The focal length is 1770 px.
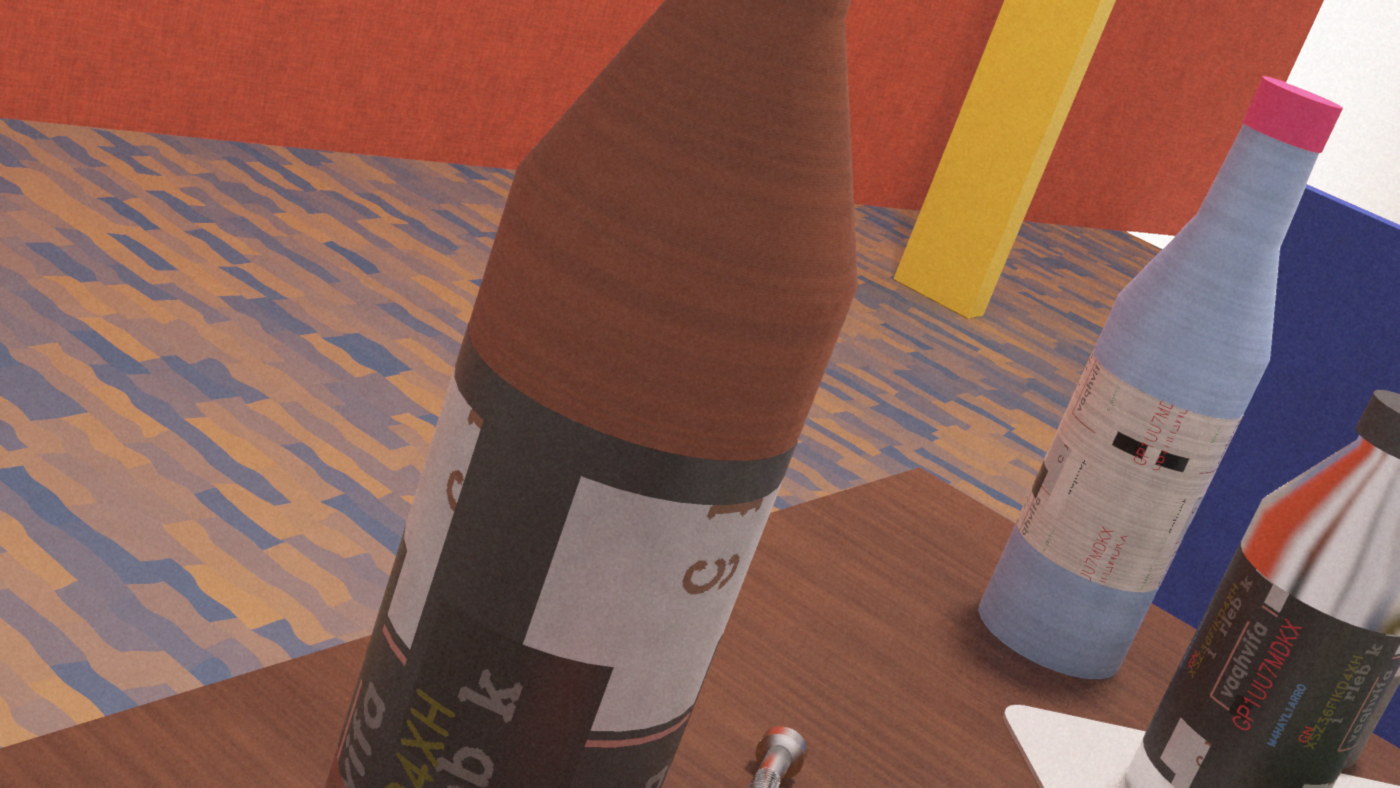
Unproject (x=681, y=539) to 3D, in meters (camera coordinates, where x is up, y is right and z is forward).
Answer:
(-0.030, -0.004, 0.364)

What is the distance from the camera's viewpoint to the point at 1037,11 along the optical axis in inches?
141.99

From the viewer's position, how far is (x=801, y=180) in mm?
347

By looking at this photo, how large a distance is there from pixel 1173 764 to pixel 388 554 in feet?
5.013

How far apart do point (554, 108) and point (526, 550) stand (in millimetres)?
3356

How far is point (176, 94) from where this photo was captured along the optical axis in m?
3.098

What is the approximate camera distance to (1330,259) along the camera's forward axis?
104.3cm

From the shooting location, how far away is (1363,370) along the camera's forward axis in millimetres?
1040

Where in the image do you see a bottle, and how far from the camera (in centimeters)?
[1157, 405], 64.3 centimeters

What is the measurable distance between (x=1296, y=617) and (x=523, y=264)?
317 mm

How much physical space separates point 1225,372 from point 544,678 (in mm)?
353

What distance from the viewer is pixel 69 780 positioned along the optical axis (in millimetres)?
436

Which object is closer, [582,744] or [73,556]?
[582,744]

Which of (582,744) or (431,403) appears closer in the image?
(582,744)

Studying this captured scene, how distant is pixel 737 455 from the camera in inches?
14.20

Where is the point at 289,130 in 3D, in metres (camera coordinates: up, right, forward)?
(0.487, -0.759, 3.277)

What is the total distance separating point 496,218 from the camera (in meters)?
3.318

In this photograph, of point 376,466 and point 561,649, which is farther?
point 376,466
